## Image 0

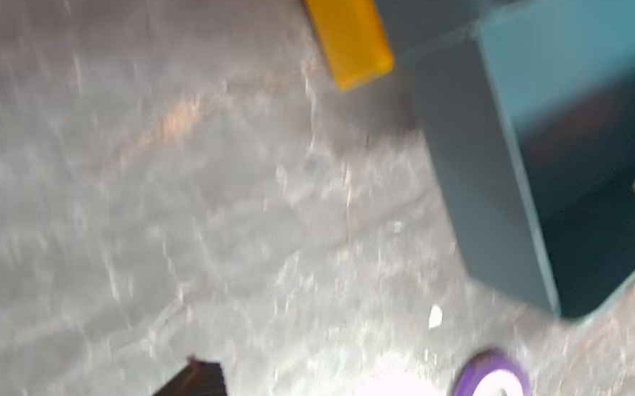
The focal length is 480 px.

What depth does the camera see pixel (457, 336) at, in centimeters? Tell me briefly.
Looks like 29.3 cm.
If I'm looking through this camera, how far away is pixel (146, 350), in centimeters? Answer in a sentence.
The camera is 25.3 cm from pixel (146, 350).
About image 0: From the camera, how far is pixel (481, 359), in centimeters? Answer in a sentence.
I'd say 29.8 cm.
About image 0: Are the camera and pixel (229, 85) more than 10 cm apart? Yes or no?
Yes.
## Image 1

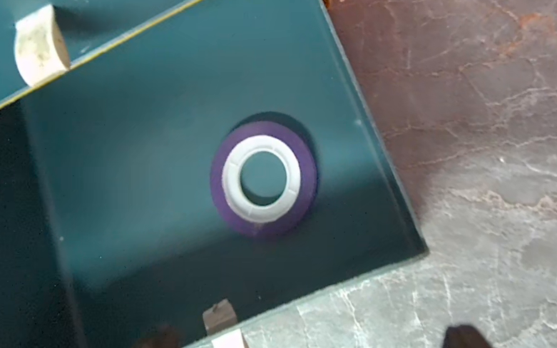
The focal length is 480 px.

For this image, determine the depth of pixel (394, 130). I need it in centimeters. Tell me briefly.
Roughly 24.0 cm from the viewpoint.
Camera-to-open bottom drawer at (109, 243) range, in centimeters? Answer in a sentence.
It's 27.1 cm away.
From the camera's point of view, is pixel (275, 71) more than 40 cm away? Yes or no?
No.
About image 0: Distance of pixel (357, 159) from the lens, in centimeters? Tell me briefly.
Estimated at 27.3 cm.
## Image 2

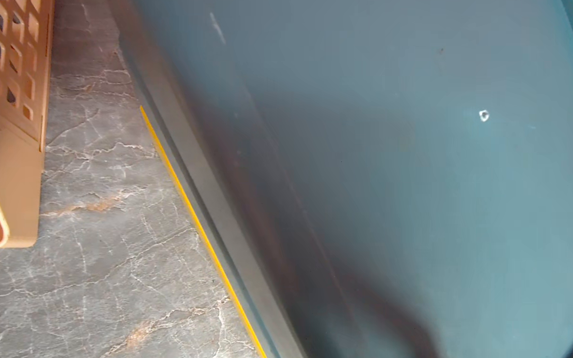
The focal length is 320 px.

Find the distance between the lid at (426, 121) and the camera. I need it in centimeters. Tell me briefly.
10.1 cm from the camera.
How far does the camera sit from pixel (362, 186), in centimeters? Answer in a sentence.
Its depth is about 8.9 cm.
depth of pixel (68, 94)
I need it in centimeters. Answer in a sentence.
That's 28.5 cm.
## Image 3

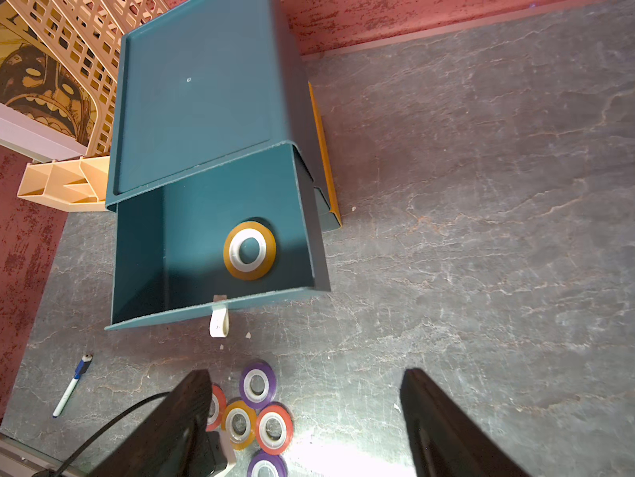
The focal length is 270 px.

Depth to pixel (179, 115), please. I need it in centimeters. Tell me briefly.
23.9 cm, roughly.
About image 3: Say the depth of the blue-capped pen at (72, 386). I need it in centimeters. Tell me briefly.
45.7 cm from the camera.
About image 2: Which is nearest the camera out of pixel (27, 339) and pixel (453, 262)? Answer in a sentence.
Pixel (453, 262) is closer to the camera.
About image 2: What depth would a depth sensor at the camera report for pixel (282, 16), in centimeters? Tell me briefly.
Around 9.1 cm.
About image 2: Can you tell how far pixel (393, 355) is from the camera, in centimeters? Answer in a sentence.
It's roughly 8.0 cm from the lens.
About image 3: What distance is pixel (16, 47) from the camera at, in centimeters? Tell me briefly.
Depth: 40.0 cm.
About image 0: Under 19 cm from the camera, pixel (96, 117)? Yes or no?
No.
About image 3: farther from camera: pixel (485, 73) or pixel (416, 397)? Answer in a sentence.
Pixel (485, 73) is further.
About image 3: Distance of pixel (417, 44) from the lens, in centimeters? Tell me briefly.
Around 45.0 cm.
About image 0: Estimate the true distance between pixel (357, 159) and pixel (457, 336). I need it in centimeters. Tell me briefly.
Looks like 11.6 cm.
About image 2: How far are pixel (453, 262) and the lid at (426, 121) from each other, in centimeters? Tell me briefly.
Around 4.4 cm, point to point.
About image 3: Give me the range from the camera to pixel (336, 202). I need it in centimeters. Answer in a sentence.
That's 40.2 cm.
